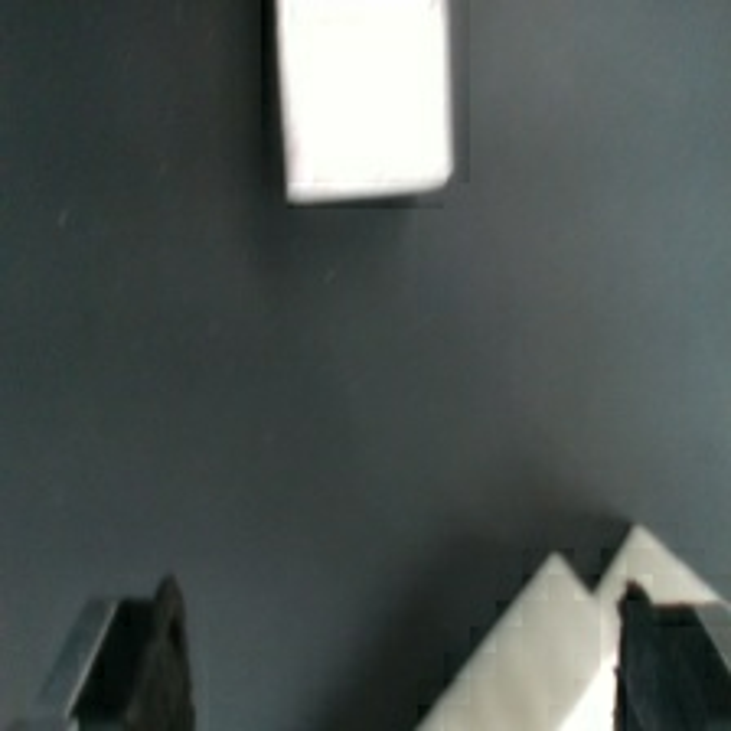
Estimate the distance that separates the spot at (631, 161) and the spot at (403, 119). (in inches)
3 in
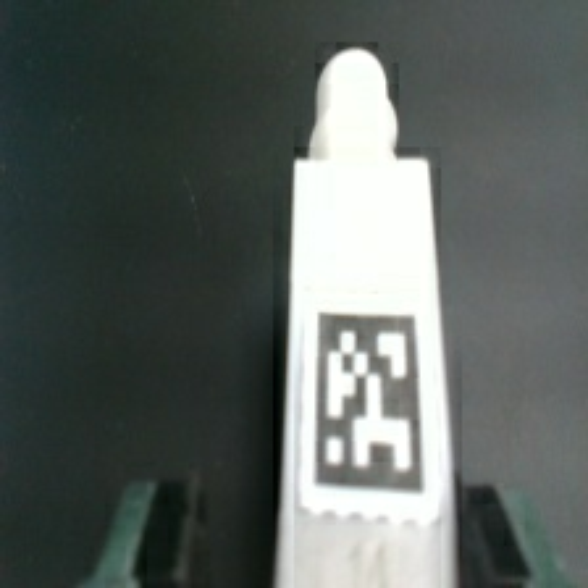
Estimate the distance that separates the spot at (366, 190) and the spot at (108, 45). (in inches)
4 in
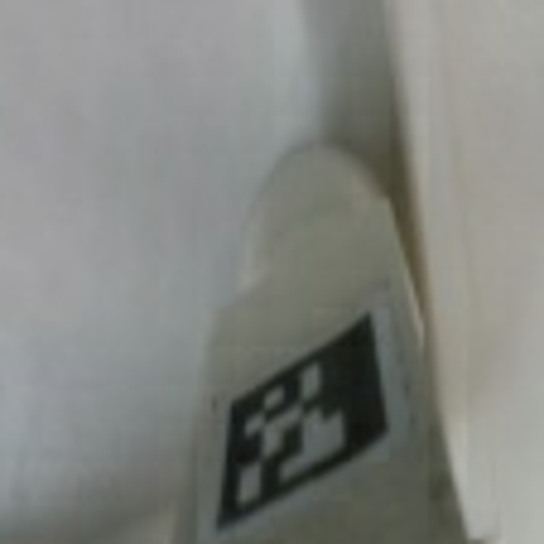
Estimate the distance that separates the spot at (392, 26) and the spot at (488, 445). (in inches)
2 in
